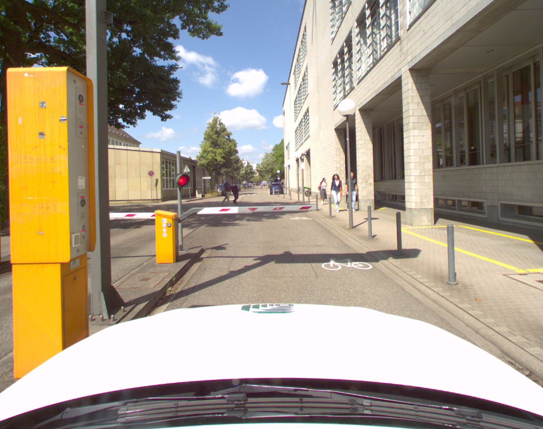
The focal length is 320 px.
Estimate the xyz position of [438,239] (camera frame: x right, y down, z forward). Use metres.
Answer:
(3.94, 0.55, 7.85)

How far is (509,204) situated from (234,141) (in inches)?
1606

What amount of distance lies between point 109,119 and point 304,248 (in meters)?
16.5

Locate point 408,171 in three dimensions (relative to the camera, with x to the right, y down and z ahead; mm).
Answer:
(4243, -1344, 10069)

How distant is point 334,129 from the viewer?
20.3 meters

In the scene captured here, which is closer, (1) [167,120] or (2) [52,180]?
(2) [52,180]

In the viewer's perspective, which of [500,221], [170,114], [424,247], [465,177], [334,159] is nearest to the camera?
[424,247]

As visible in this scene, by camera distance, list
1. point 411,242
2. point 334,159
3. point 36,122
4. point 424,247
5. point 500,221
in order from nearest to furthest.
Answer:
point 36,122
point 424,247
point 411,242
point 500,221
point 334,159

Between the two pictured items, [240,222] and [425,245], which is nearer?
[425,245]

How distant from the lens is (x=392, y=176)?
20136 mm

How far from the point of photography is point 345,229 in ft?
32.6

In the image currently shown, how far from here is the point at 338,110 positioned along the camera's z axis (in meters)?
9.80

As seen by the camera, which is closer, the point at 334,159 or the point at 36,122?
the point at 36,122

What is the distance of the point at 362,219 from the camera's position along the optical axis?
40.1 ft

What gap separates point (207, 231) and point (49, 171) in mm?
7794

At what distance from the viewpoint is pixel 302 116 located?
121ft

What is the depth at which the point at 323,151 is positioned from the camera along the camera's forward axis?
2452 cm

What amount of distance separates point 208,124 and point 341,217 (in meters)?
36.4

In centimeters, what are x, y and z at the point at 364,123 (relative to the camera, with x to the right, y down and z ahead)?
(435, -424, 1501)

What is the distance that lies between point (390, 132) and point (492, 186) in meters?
11.1

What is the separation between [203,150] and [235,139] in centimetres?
857

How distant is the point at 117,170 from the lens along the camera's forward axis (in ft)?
99.9

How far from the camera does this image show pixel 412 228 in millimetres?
9499
